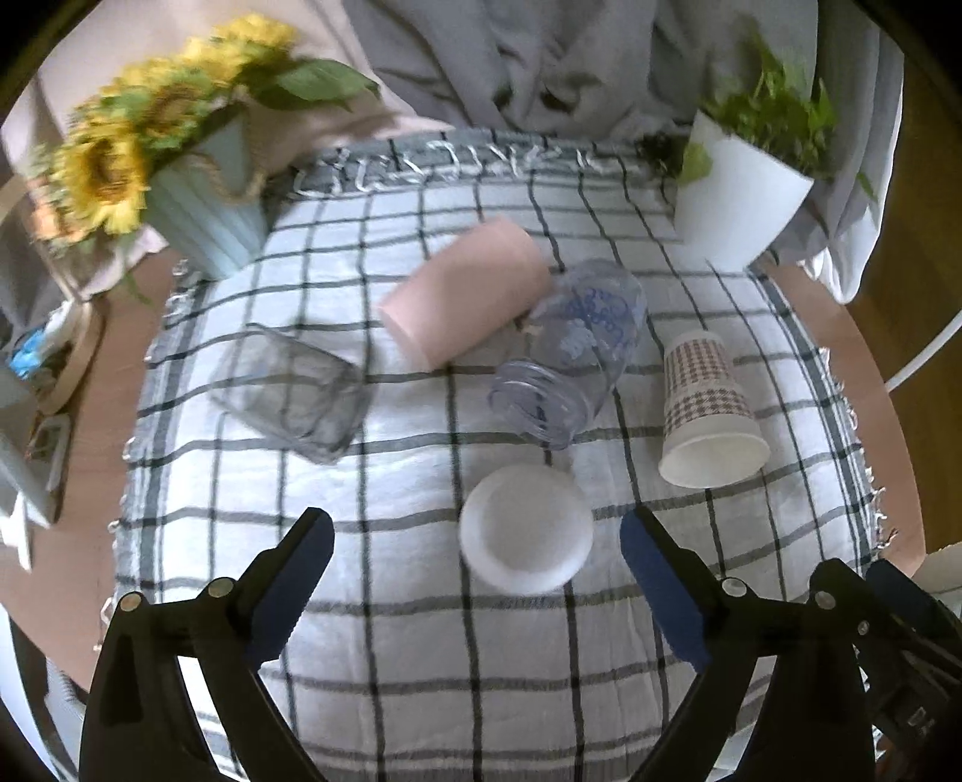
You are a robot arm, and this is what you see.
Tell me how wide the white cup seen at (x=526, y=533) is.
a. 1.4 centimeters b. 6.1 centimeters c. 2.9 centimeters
b
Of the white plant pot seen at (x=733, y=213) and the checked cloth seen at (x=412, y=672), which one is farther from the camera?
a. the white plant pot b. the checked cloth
a
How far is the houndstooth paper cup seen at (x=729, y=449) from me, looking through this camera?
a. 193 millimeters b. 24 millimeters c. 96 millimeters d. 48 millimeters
a
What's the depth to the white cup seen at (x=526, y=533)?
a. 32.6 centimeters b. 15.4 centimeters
b
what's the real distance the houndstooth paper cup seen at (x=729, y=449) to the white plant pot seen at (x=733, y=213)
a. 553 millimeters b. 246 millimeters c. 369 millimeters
b
